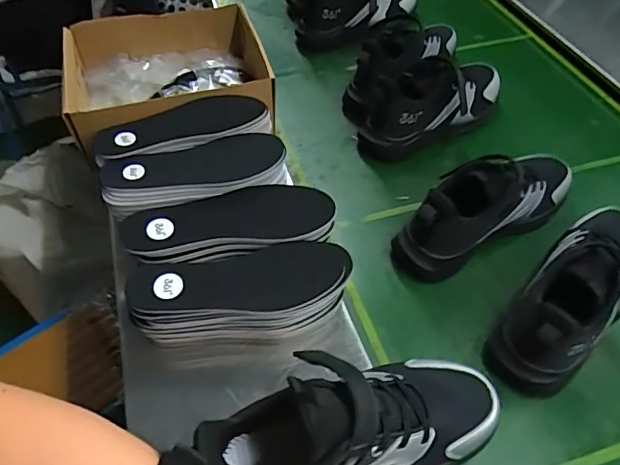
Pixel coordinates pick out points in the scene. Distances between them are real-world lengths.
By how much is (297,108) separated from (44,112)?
1.271 m

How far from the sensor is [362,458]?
0.367 meters

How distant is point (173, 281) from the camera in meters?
0.472

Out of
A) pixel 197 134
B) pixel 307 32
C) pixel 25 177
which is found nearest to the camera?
pixel 197 134

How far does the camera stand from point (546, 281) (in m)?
0.500

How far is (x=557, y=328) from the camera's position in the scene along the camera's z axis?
1.429 ft

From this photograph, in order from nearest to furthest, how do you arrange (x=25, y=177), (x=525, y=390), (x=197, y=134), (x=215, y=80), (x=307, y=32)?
1. (x=525, y=390)
2. (x=197, y=134)
3. (x=215, y=80)
4. (x=307, y=32)
5. (x=25, y=177)

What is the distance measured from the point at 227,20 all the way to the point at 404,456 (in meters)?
0.644

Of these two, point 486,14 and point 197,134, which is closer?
point 197,134

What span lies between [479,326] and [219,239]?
0.986 ft

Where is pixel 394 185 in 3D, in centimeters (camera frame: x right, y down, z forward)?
(11.8, -6.6, 68.4)

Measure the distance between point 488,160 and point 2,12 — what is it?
111.2cm

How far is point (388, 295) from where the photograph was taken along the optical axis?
1.937 ft

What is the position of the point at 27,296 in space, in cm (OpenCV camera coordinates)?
(-68.4, 15.4, 118.1)

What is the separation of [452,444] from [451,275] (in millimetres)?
226

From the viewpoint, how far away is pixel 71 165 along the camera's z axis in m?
1.290

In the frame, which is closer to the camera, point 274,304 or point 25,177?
point 274,304

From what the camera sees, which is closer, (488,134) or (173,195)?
(173,195)

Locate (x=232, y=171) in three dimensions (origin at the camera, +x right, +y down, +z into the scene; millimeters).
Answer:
(-86, -67, 536)

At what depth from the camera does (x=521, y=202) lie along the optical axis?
0.573 meters

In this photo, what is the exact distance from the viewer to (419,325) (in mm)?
568

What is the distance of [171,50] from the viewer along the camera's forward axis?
2.437 ft

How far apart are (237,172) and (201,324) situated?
167mm
